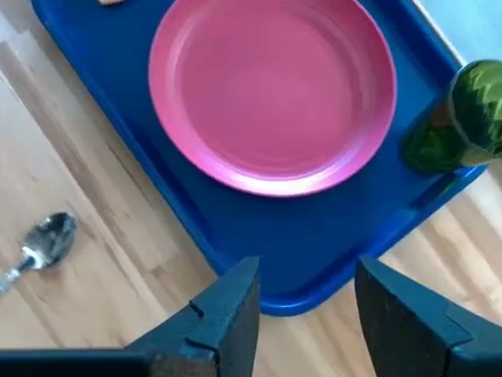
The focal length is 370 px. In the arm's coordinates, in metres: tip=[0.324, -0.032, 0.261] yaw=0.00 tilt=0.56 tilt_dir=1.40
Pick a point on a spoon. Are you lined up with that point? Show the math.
Spoon: pixel (49, 238)
Where the gripper would land: (258, 277)
Offset right in the picture ≈ -0.197 m
Offset up in the picture ≈ 0.034 m
Picture right, in the arm's axes = (cos(yaw), sin(yaw)) = (cos(0.00), sin(0.00)) = (1.000, 0.000)
Picture up, in the arm's axes = (-sin(yaw), cos(yaw)) = (0.000, 1.000)
Move = offset right × picture right + offset up × picture up = -0.197 × (1.000, 0.000) + 0.034 × (0.000, 1.000) = (-0.197, 0.034) m
Target = tip + move = (0.324, -0.032) + (-0.197, 0.034) = (0.127, 0.002) m
Distance to move = √((-0.197)² + 0.034²) = 0.200 m
Lined up (within 0.02 m)? 0.200 ≥ 0.02, so no
